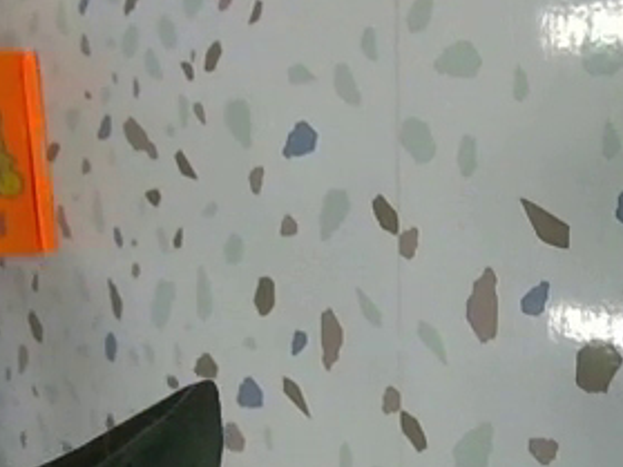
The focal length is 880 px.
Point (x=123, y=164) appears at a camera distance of 406 millimetres.
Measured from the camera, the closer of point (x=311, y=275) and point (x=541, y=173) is point (x=541, y=173).
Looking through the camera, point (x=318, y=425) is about 307 millimetres away.
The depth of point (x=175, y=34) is 358 millimetres.
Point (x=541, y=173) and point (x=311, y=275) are 105 millimetres apart.
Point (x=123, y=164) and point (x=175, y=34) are 73 millimetres apart.
